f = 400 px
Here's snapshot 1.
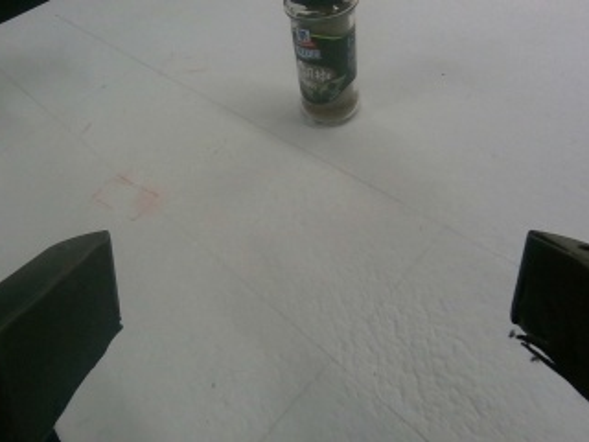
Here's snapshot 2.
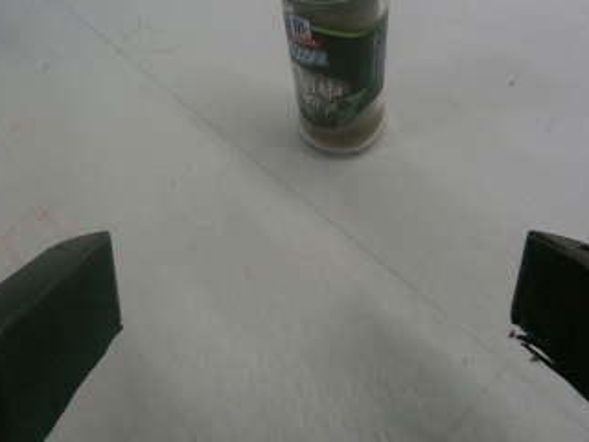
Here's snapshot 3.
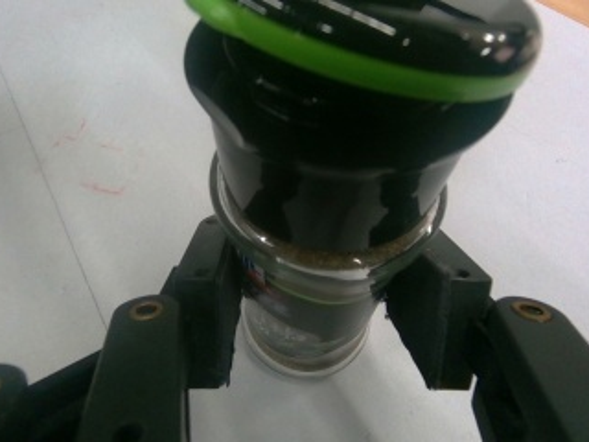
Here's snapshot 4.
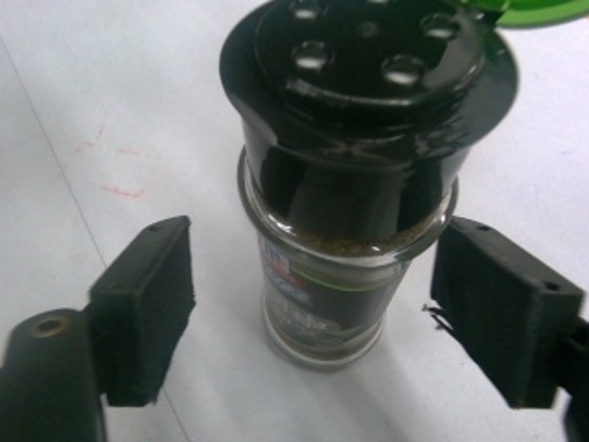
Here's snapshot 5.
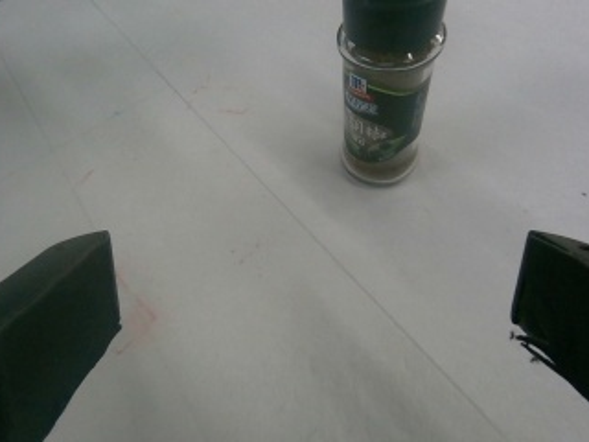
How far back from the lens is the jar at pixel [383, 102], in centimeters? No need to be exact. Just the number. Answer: 17
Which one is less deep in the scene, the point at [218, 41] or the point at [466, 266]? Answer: point at [466, 266]
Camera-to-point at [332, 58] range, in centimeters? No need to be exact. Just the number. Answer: 28
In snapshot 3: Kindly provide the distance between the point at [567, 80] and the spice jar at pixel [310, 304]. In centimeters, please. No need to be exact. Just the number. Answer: 22
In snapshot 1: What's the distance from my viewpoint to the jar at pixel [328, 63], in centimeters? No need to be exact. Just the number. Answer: 24
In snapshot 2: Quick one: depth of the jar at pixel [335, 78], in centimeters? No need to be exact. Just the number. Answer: 15
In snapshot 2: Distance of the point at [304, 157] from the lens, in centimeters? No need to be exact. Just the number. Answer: 19
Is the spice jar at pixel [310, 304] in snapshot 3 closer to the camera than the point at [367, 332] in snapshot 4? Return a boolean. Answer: True
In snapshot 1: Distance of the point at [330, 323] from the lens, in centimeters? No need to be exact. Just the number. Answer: 19
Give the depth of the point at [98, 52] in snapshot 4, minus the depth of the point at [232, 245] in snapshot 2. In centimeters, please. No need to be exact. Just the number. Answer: 6
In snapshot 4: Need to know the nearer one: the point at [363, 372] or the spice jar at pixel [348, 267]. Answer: spice jar at pixel [348, 267]
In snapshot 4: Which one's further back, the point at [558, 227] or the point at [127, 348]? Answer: point at [558, 227]
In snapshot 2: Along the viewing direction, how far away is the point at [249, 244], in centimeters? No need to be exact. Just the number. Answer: 17
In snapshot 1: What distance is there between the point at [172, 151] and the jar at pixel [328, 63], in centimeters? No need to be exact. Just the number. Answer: 12
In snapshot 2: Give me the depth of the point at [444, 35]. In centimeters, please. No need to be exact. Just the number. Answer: 22
